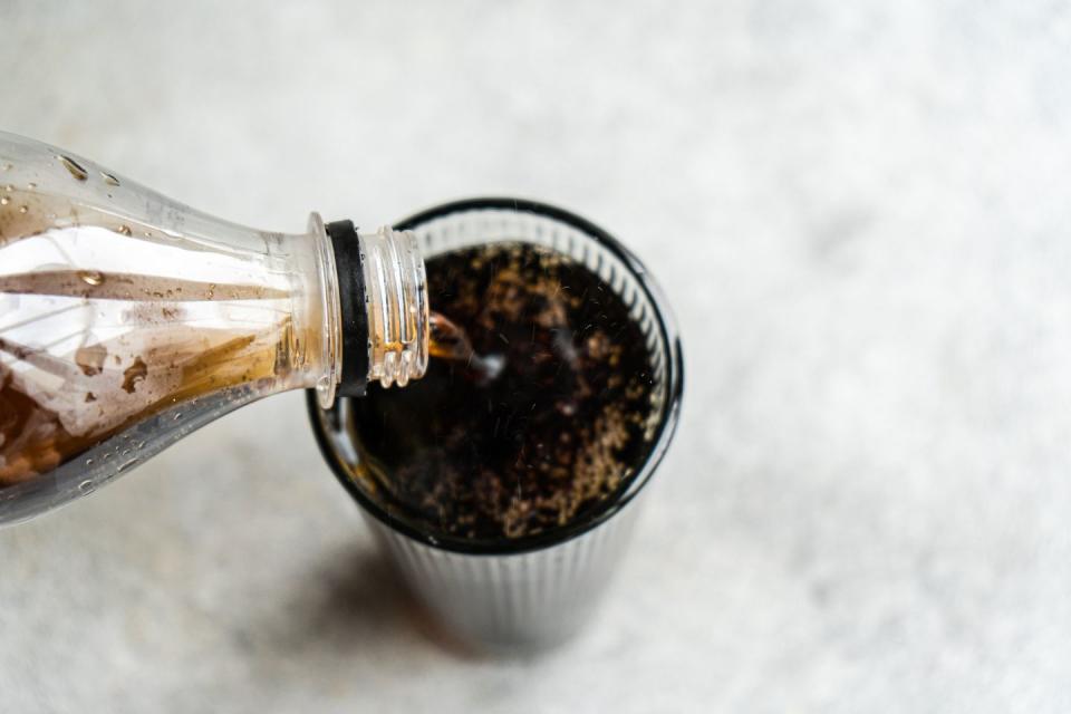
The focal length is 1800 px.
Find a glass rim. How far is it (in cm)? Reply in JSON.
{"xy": [602, 505], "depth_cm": 32.8}
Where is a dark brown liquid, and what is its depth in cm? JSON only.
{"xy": [511, 401], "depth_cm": 35.1}
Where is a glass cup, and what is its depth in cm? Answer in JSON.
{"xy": [543, 560], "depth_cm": 33.7}
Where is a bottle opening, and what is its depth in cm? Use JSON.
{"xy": [395, 306], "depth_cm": 30.9}
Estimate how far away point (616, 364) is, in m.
0.354
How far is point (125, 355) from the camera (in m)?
0.290
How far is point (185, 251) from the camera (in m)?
0.300
